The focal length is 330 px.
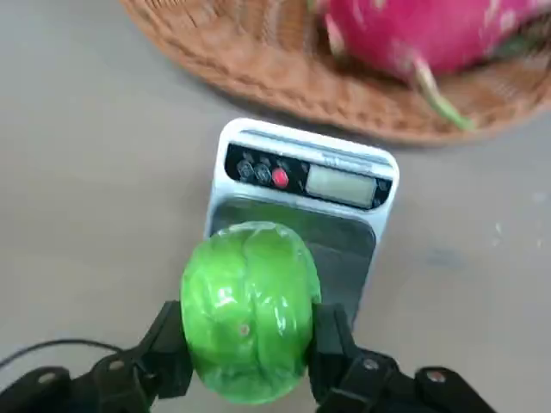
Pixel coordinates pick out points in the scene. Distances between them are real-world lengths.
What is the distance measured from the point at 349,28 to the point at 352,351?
170mm

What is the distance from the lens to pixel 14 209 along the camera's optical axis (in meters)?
0.31

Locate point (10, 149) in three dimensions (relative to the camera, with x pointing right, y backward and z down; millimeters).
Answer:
(-238, -293, -54)

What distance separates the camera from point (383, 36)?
0.18m

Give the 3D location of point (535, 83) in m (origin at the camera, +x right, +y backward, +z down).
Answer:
(0.170, -0.217, -0.084)

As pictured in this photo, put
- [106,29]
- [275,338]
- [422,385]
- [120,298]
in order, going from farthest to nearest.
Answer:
[120,298] → [106,29] → [275,338] → [422,385]

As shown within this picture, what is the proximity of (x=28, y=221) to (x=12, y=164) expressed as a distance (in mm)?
53

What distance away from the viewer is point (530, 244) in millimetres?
299

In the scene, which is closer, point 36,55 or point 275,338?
point 275,338

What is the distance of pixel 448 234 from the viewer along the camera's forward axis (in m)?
0.30

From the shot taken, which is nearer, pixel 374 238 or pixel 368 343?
pixel 374 238

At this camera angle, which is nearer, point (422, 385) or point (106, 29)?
point (422, 385)

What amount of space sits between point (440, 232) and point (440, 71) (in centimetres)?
15.5

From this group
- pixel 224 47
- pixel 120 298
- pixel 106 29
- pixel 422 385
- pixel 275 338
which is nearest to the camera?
pixel 422 385

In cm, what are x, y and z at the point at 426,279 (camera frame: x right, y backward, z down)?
(13.8, -30.9, 6.5)

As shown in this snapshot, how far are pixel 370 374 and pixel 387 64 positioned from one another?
0.563 ft

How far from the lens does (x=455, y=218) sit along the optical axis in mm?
296

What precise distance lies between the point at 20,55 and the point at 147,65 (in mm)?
107

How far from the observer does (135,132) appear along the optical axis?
0.29 m

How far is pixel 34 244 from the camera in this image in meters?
0.31

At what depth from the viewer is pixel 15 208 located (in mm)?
306

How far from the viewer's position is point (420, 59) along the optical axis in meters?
0.18

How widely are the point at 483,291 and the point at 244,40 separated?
306mm
